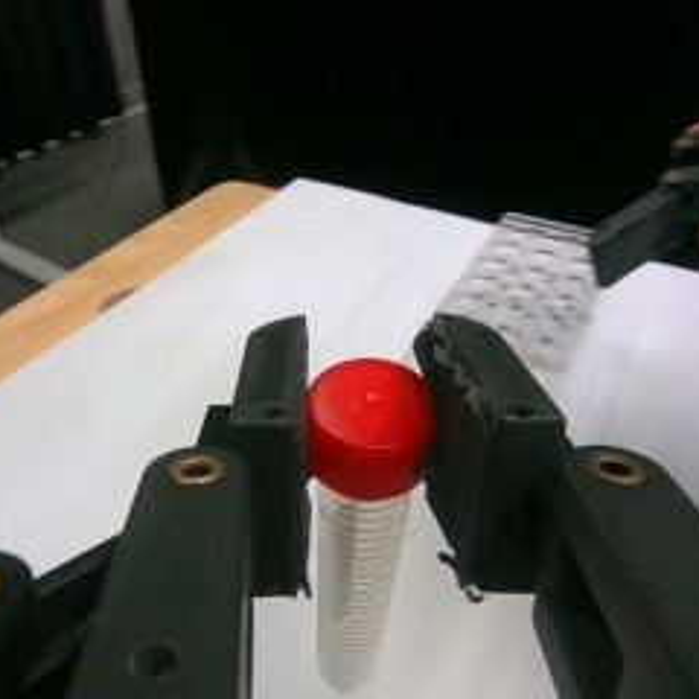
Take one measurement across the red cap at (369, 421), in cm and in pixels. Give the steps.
Physical size: about 2.1 cm
Opposite edges: (369, 359), (369, 499)
Size in the image = 499 - 359 = 140 px
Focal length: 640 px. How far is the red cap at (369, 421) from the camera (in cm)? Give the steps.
Depth = focal length * physical size / size in the image = 640 * 2.1 / 140 = 9.6 cm
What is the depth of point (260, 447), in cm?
7.5
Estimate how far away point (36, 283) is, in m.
1.649
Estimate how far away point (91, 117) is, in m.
2.457
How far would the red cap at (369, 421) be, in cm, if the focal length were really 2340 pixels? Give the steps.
Depth = focal length * physical size / size in the image = 2340 * 2.1 / 140 = 35.1 cm
